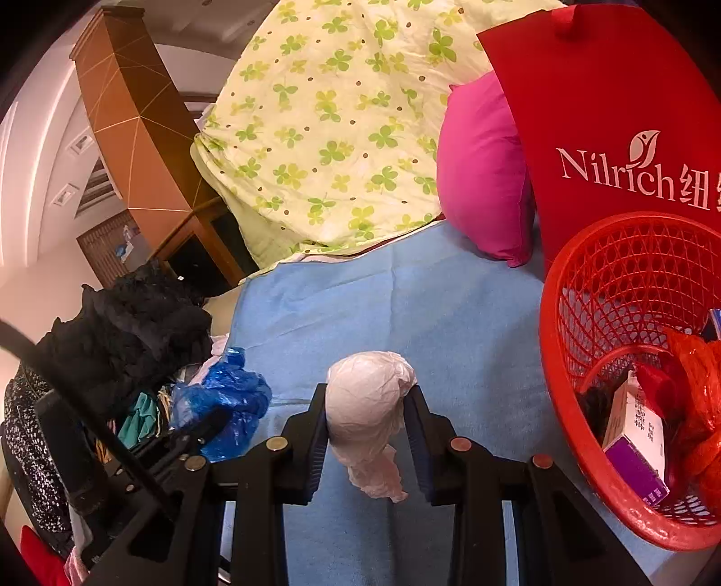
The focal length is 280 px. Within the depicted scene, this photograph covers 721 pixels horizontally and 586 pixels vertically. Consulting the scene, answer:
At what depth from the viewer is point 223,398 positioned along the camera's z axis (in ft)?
0.67

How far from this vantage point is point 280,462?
2.77 inches

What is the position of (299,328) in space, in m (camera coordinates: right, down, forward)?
(-0.142, 0.024, 0.588)

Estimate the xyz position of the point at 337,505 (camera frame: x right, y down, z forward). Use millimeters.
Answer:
(-28, 187, 230)

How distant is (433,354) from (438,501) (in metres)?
0.28

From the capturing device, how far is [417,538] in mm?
173

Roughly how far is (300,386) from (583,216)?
1.474 ft

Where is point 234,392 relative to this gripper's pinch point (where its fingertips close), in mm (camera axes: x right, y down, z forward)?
(-115, 29, 86)

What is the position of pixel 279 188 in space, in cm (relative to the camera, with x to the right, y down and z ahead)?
(-33.3, -50.1, 95.4)

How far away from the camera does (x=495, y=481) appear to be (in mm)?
56

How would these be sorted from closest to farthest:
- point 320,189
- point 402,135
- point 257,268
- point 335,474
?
1. point 335,474
2. point 402,135
3. point 320,189
4. point 257,268

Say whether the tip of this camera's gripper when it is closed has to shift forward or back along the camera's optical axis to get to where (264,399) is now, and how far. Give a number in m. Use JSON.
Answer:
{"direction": "forward", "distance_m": 0.110}

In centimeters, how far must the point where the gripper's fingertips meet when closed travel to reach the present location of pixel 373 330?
31.7

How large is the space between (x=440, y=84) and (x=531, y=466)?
82.8 centimetres

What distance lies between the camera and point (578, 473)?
0.14m

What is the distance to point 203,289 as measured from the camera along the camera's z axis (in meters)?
1.15

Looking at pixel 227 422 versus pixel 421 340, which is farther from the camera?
pixel 421 340

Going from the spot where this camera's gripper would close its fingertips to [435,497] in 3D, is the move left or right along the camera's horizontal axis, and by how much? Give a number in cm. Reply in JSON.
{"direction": "right", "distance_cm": 1.8}

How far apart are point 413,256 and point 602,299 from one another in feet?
1.50

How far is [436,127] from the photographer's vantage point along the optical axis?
26.50 inches

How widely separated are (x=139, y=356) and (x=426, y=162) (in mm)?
1098

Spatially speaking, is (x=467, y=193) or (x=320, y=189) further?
(x=320, y=189)

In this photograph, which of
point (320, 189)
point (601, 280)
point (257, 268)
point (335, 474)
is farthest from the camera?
point (257, 268)

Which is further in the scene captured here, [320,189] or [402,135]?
[320,189]

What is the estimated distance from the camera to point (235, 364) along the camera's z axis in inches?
9.27

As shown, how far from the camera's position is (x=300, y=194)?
0.95m

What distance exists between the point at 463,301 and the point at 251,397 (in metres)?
0.31
